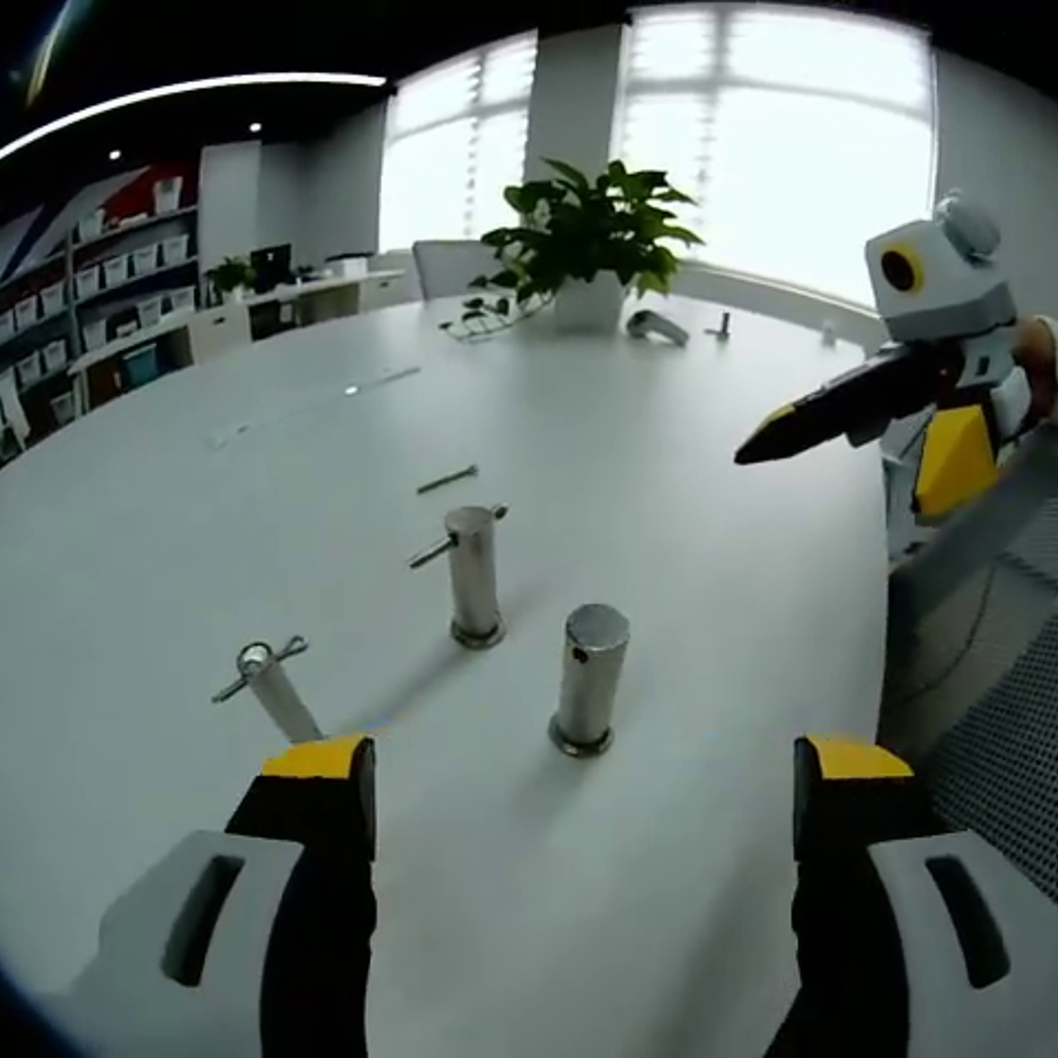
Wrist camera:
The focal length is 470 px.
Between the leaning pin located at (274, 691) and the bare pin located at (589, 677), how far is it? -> 10.3 cm
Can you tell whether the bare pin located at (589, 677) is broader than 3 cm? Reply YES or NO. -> NO
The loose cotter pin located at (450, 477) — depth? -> 33.4 cm
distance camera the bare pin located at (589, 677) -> 14.4 cm
